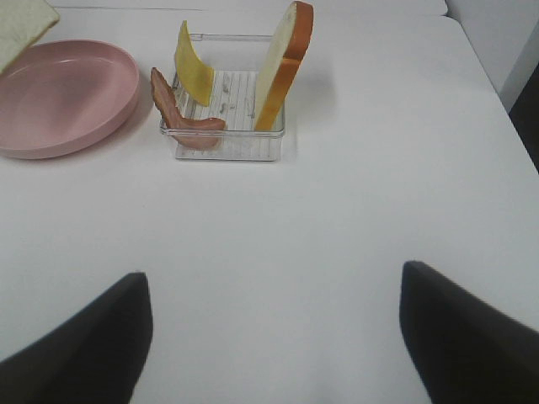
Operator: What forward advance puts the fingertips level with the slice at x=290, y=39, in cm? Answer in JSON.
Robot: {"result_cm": 34.2}
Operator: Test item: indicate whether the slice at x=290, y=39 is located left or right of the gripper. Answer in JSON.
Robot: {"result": "right"}
